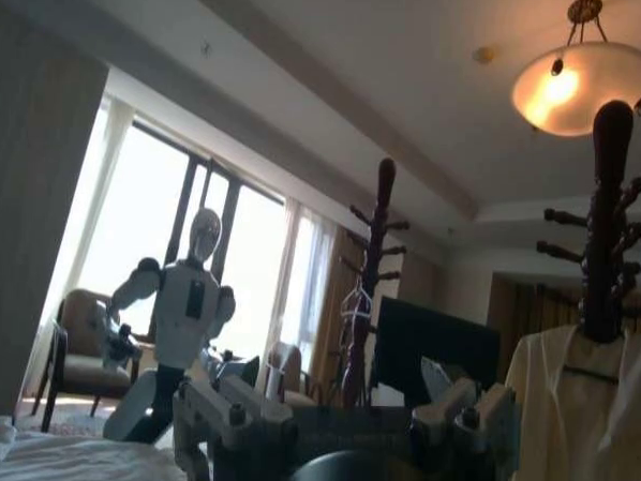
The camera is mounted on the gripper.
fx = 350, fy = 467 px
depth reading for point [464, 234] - 467 cm
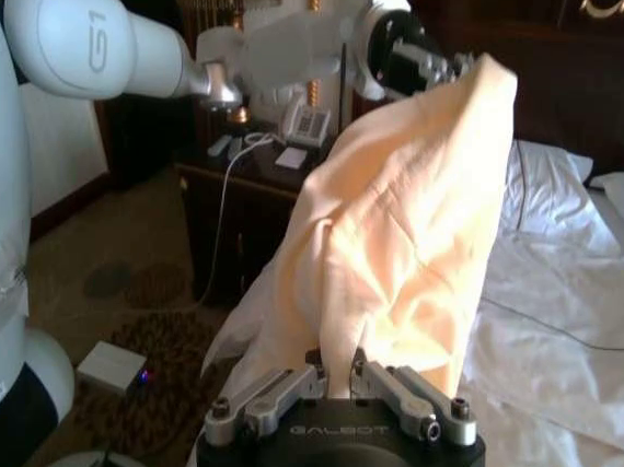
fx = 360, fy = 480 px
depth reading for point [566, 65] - 129 cm
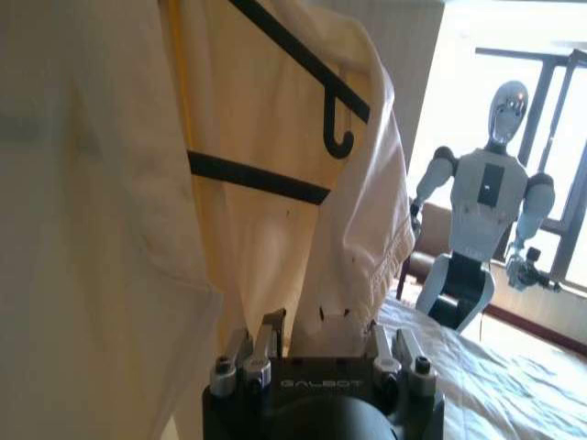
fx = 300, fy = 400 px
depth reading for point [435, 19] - 287 cm
